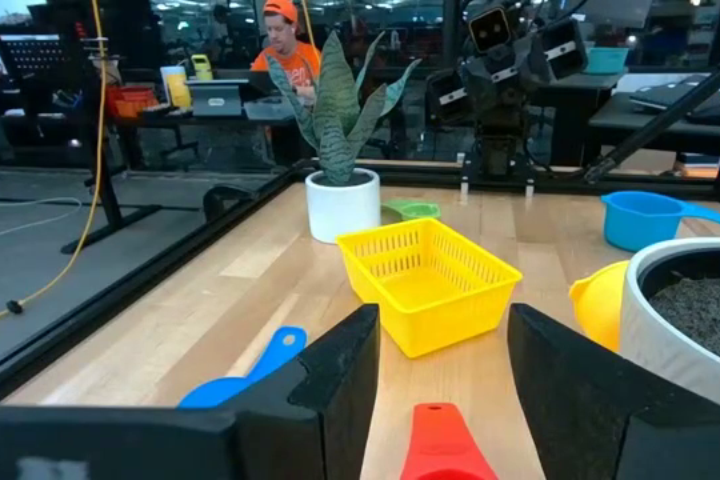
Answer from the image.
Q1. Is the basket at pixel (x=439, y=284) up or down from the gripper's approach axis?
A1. down

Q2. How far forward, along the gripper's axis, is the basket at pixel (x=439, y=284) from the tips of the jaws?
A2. approximately 12.3 in

